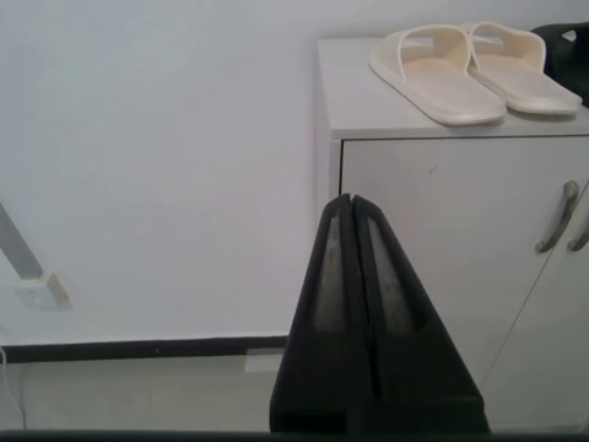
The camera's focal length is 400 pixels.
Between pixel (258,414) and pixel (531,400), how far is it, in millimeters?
Approximately 525 mm.
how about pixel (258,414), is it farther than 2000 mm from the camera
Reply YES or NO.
NO.
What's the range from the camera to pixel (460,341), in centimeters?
Approximately 50.6 cm.
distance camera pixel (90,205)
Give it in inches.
Approximately 26.0 in.
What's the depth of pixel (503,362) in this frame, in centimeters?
Approximately 54.6 cm.
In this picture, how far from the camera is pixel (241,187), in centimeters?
Approximately 64.7 cm.
